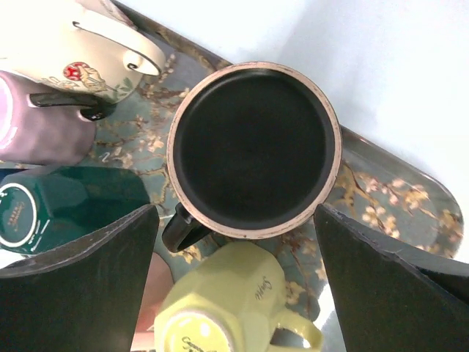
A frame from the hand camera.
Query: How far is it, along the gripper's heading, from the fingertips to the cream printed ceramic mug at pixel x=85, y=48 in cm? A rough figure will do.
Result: 16 centimeters
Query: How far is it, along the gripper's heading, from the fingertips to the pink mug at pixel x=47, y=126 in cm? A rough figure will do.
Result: 13 centimeters
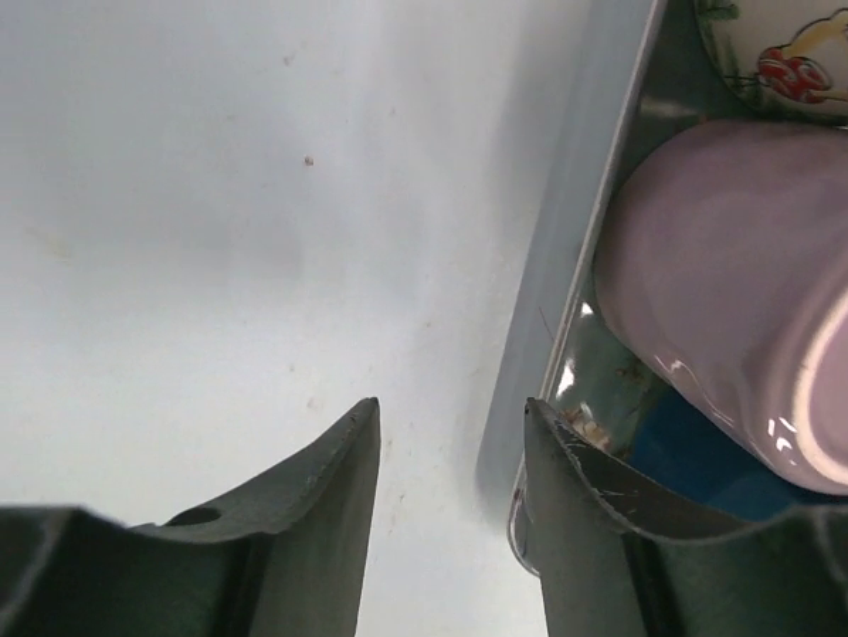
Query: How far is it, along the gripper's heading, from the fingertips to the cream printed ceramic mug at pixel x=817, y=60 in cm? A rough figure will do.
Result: 5 centimeters
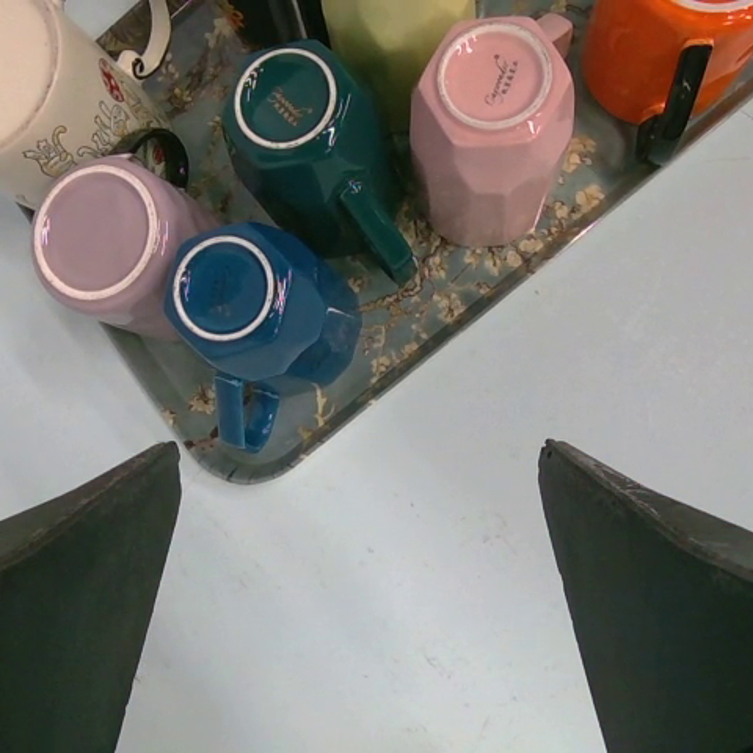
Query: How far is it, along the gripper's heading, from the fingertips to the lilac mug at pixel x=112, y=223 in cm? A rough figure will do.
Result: 18 centimeters
